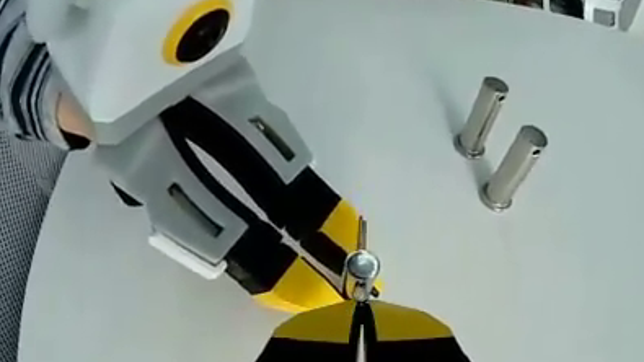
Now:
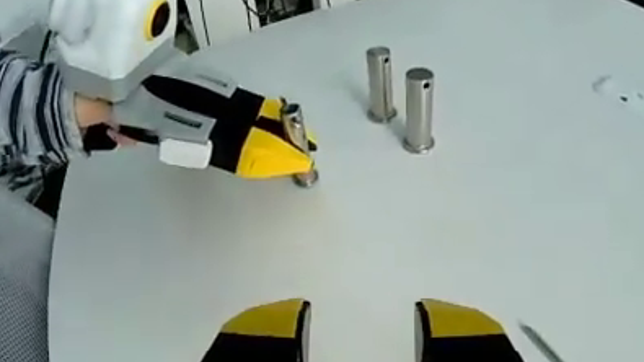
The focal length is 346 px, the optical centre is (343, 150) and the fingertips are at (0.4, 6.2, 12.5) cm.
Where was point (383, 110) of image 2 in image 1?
[473, 144]
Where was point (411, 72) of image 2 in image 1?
[526, 129]
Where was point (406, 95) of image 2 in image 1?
[510, 147]
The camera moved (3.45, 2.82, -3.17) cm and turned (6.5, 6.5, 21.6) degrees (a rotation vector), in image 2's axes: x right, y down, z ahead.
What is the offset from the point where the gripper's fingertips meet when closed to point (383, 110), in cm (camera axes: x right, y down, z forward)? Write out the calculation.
Match in image 1: (473, 144)
Lens distortion: too large to triangulate
Depth: about 29.6 cm
Right of the camera = (x - centre x) * depth / focal length = (383 - 343) * 29.6 / 346 = 3.4 cm
Down from the camera = (y - centre y) * depth / focal length = (110 - 150) * 29.6 / 346 = -3.4 cm
Offset = (right, down, depth) - fingertips = (3.4, -3.4, 29.6) - (0.4, 6.2, 12.5) = (3.0, -9.6, 17.1) cm
Between the fingers? no
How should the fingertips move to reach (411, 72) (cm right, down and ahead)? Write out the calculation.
Match in image 1: (526, 129)
Lens distortion: too large to triangulate
Depth: about 23.8 cm
Right of the camera: about 4.8 cm
Down from the camera: about -5.5 cm
Offset = (right, down, depth) - fingertips = (4.8, -5.5, 23.8) - (0.4, 6.2, 12.5) = (4.4, -11.7, 11.3) cm
Between the fingers? no
